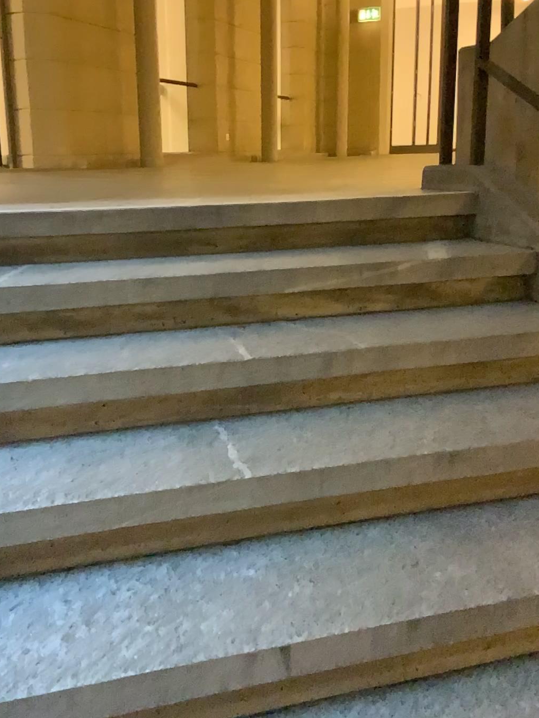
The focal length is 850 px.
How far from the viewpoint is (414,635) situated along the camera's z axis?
4.85 ft

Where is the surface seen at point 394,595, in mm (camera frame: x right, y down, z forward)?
(219, 417, 1519)

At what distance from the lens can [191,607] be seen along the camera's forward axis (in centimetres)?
147

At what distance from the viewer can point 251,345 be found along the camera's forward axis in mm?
2025

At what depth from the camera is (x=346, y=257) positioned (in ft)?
7.98

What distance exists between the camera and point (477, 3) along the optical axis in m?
3.03

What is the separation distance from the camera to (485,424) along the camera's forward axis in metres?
1.94

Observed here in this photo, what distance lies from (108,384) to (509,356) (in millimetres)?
1028

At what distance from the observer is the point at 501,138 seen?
2963 mm

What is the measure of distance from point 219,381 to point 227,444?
0.63 ft

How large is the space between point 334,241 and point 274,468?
114 centimetres

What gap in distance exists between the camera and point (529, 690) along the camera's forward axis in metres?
1.52

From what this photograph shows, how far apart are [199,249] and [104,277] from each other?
0.42m

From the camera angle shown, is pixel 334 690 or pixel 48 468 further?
pixel 48 468

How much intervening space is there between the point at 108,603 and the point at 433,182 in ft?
6.40

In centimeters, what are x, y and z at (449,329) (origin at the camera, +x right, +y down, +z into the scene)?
(46, -8, 221)

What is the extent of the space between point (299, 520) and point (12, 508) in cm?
58

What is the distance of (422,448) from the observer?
5.96ft

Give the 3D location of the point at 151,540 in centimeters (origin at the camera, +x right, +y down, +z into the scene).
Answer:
(-23, 36, 166)
